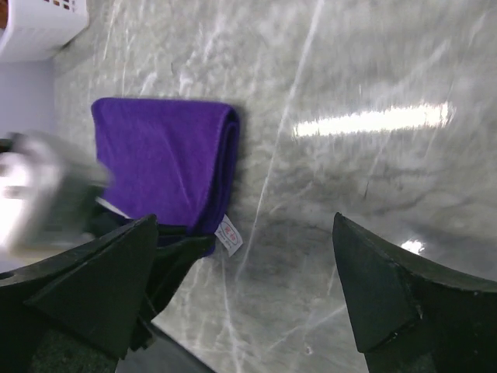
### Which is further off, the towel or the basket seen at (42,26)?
the basket

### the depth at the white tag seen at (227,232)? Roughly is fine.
27 centimetres

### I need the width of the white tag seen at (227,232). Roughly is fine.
3 centimetres

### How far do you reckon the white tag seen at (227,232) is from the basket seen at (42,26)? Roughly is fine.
44 centimetres

